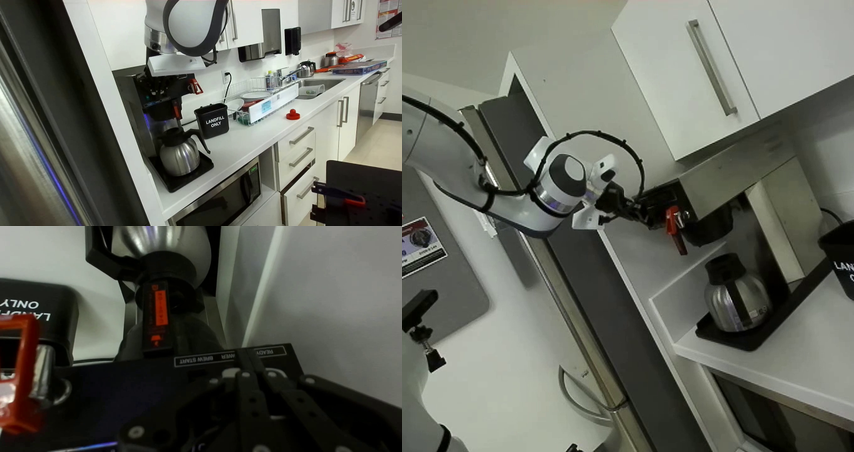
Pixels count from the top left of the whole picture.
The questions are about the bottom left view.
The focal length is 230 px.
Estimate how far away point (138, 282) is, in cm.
32.6
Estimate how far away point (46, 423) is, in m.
0.152
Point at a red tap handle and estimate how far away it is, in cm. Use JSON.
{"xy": [22, 377], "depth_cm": 12.1}
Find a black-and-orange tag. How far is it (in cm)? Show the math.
Location: (158, 317)
Opposite edges: (143, 320), (168, 318)
Apparent size = sqrt((168 - 143)^2 + (320 - 318)^2) = 25 px
True size: about 2.2 cm
Distance = focal length * true size / apparent size = 230 * 2.2 / 25 = 20.2 cm
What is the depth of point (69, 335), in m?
0.478
